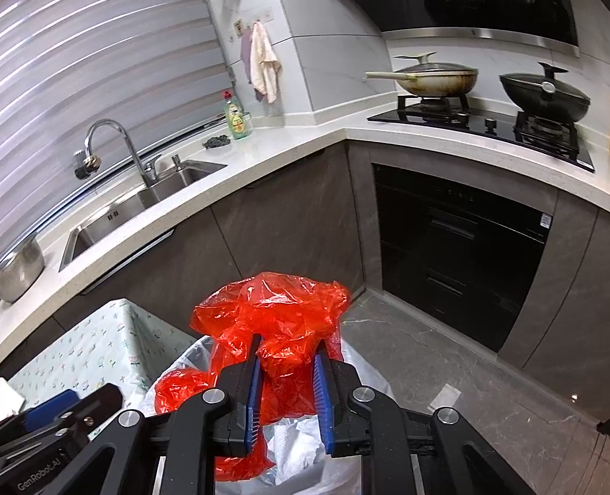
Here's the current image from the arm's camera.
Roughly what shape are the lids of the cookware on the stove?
Round and slightly domed

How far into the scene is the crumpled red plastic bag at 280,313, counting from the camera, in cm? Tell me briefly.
Approximately 11.2 cm.

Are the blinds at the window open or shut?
The blinds are shut.

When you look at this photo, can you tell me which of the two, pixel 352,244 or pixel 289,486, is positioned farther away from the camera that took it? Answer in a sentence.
Pixel 352,244 is more distant.

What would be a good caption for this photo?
A robot gripper holds a crumpled red plastic bag above a white bag in a modern kitchen.

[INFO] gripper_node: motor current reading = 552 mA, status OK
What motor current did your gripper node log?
552 mA

